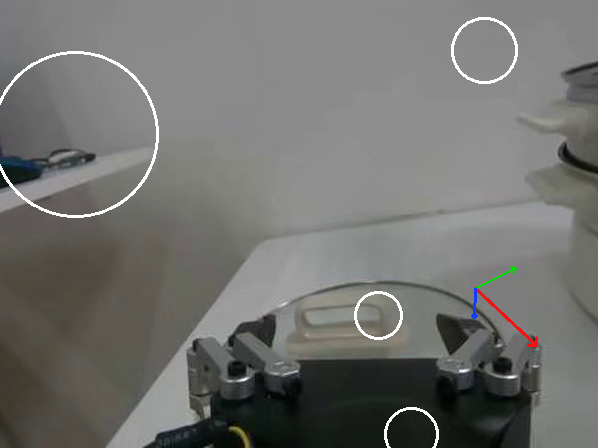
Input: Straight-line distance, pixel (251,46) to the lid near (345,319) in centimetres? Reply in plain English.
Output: The distance is about 49.7cm.
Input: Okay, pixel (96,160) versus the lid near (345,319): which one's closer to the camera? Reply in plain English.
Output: It's the lid near (345,319).
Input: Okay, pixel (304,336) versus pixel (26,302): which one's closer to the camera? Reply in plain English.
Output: Should be pixel (304,336).
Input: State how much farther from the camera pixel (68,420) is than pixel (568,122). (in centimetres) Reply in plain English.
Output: Something like 80.6cm.
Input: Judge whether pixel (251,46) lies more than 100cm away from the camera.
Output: nope
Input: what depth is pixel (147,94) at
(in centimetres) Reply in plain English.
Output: I'd say 73.5cm.
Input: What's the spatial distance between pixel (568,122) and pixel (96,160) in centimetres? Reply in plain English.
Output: Best guess: 60.9cm.
